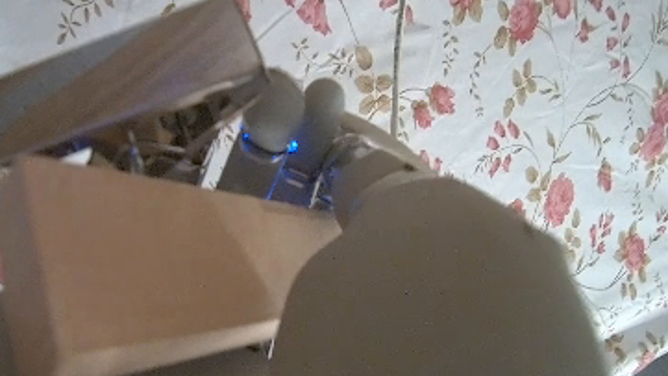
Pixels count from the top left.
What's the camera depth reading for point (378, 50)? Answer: approximately 45.7 cm
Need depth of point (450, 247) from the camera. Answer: approximately 6.7 cm
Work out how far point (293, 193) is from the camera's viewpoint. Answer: approximately 13.2 cm
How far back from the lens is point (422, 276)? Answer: approximately 6.4 cm
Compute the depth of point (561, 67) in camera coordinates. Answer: approximately 61.2 cm
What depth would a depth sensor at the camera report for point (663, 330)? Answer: approximately 84.0 cm
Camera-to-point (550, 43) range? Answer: approximately 59.6 cm
